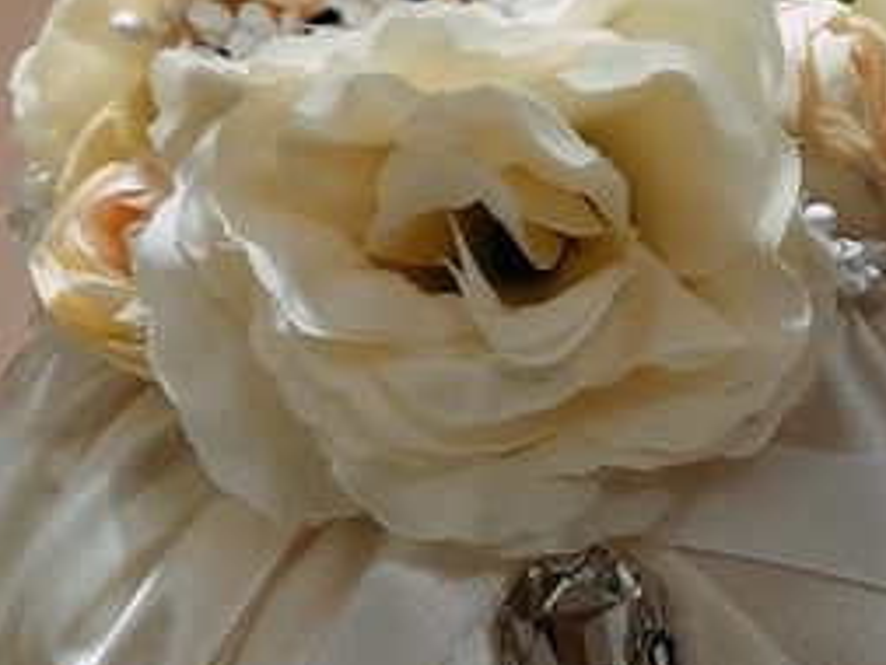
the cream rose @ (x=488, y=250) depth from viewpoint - 57.7 cm
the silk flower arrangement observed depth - 57.4 cm
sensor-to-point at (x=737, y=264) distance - 58.0 cm
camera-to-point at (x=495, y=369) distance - 56.8 cm
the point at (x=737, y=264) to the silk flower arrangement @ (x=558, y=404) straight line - 2.5 cm
